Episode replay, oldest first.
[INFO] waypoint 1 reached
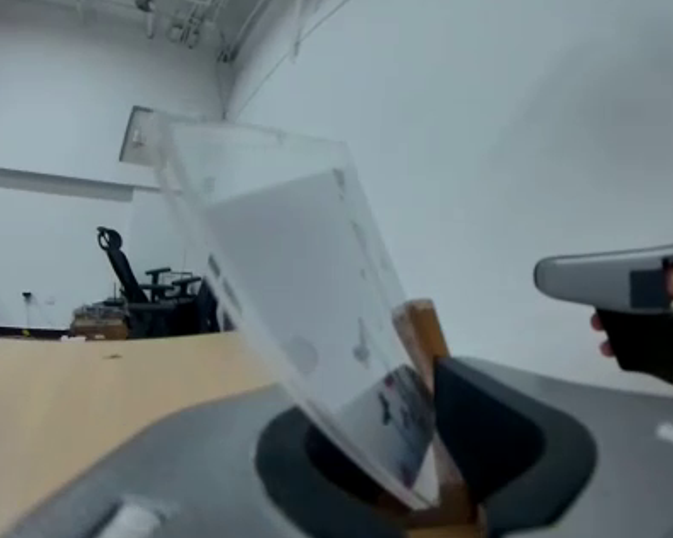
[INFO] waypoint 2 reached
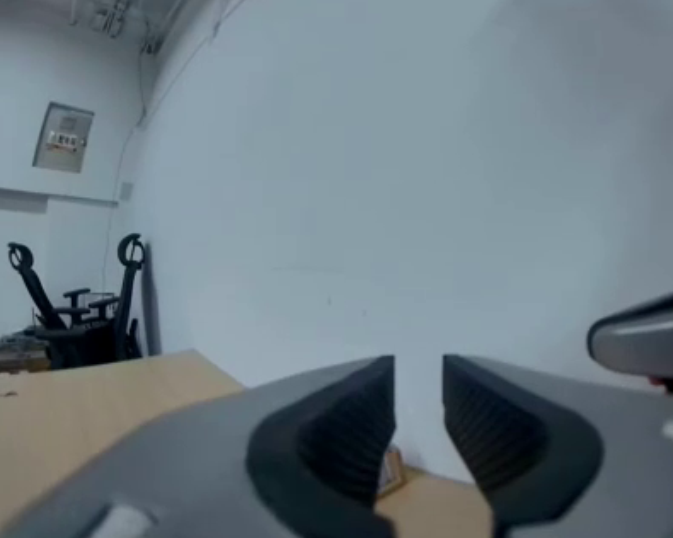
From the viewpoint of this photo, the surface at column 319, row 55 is 44.9 centimeters away.
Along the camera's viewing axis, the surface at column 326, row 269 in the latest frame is 43.9 centimeters out.
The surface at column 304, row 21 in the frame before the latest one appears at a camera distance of 106.4 centimeters.
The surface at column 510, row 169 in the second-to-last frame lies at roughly 33.7 centimeters from the camera.
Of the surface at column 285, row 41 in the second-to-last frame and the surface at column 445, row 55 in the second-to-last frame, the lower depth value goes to the surface at column 445, row 55 in the second-to-last frame.
